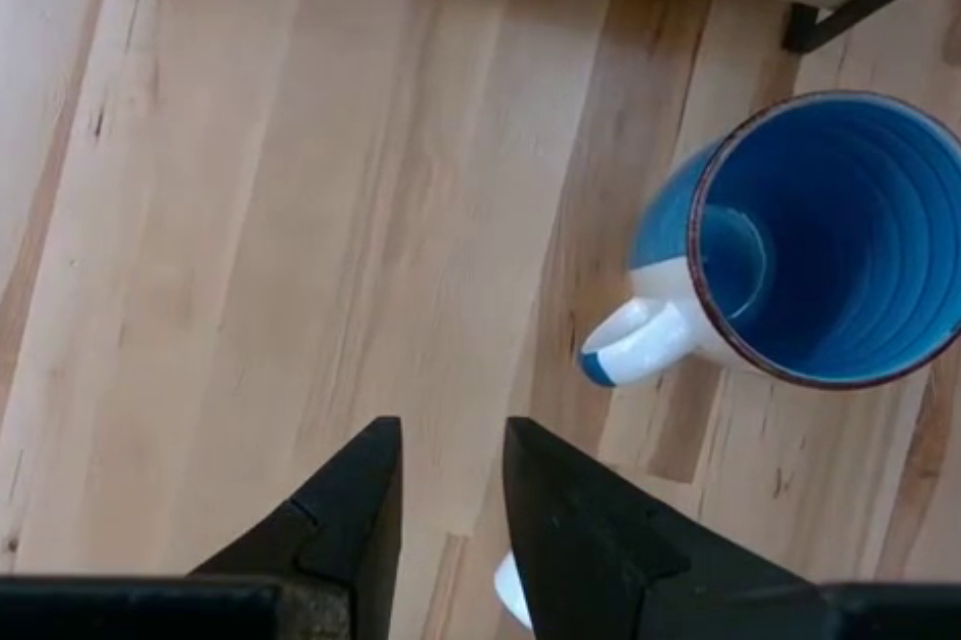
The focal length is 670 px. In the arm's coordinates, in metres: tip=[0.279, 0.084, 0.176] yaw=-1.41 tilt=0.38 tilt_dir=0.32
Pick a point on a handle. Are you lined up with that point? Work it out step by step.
Handle: at (638, 340)
Spot straight below the gripper: (453, 387)
Error right in the picture ≈ 0.060 m
Error up in the picture ≈ 0.019 m
Picture right, in the arm's axes = (cos(yaw), sin(yaw)) = (cos(-1.41), sin(-1.41)) = (0.160, -0.987)
Picture up, in the arm's axes = (-sin(yaw), cos(yaw)) = (0.987, 0.160)
Move = error right · picture right + error up · picture up = 0.060 · (0.160, -0.987) + 0.019 · (0.987, 0.160) = (0.028, -0.056) m
Target = tip + move = (0.279, 0.084) + (0.028, -0.056) = (0.307, 0.028) m
Length of the move = √(0.028² + (-0.056)²) = 0.063 m
Lined up (within 0.02 m)? 0.063 ≥ 0.02, so no
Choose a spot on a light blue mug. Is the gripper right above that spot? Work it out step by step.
Light blue mug: at (812, 262)
Spot straight below the gripper: (453, 387)
Error right in the picture ≈ 0.140 m
Error up in the picture ≈ 0.049 m
Picture right, in the arm's axes = (cos(yaw), sin(yaw)) = (cos(-1.41), sin(-1.41)) = (0.160, -0.987)
Picture up, in the arm's axes = (-sin(yaw), cos(yaw)) = (0.987, 0.160)
Move = error right · picture right + error up · picture up = 0.140 · (0.160, -0.987) + 0.049 · (0.987, 0.160) = (0.071, -0.130) m
Target = tip + move = (0.279, 0.084) + (0.071, -0.130) = (0.350, -0.046) m
Length of the move = √(0.071² + (-0.130)²) = 0.148 m
Lined up (within 0.02 m)? 0.148 ≥ 0.02, so no
